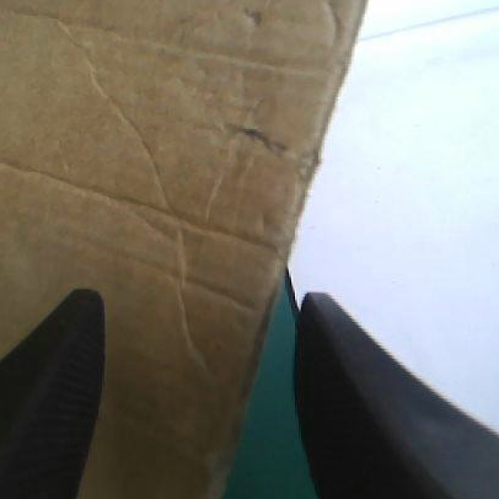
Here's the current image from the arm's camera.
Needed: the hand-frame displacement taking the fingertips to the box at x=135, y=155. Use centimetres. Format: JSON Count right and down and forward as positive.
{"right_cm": -1.4, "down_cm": -3.2, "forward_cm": 1.9}
